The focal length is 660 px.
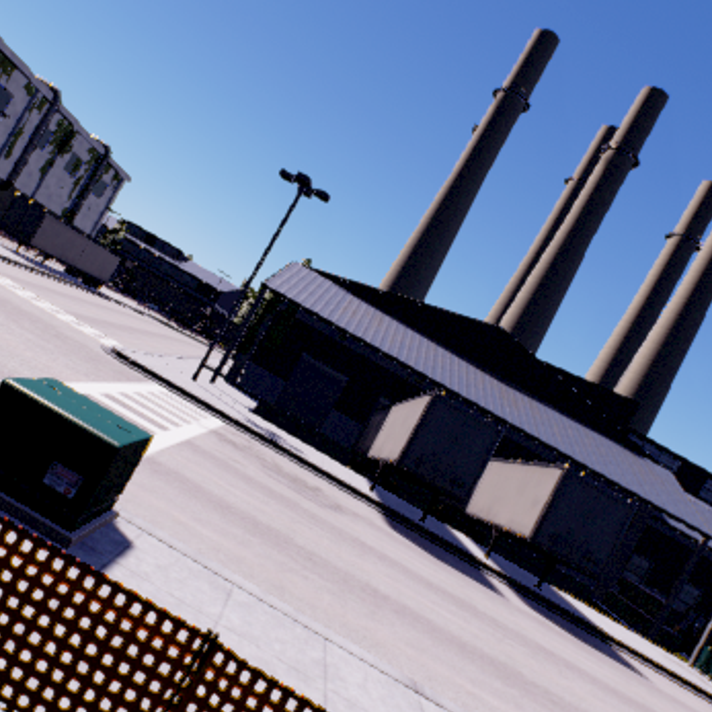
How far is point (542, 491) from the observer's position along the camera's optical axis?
2300 cm

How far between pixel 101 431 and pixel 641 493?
101 feet

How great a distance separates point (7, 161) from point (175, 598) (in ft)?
250

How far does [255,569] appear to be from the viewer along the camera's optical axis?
9628mm

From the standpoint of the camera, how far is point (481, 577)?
2169 centimetres

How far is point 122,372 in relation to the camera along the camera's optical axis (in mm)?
20768

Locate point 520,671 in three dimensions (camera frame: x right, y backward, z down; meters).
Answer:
(3.05, -12.75, 6.00)

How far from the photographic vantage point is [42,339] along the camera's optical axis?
18242 millimetres

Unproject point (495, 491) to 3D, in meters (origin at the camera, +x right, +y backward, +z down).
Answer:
(5.58, -27.49, 5.56)

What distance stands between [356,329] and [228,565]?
23.6 metres

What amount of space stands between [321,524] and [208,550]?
6485 mm

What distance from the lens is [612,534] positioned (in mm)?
22206

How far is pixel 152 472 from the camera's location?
1146cm

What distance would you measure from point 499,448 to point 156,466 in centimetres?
2841

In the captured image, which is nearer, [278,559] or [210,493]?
[278,559]

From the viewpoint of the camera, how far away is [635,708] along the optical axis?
50.8ft

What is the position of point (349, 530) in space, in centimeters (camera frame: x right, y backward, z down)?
(-22, -1676, 445)

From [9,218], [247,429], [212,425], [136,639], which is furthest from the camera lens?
[9,218]

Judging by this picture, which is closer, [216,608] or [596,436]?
[216,608]

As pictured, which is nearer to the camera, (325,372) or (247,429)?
(247,429)

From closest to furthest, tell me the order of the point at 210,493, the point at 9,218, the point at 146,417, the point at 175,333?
the point at 210,493
the point at 146,417
the point at 9,218
the point at 175,333

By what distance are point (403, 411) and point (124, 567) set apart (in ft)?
66.8

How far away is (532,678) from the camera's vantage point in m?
12.8
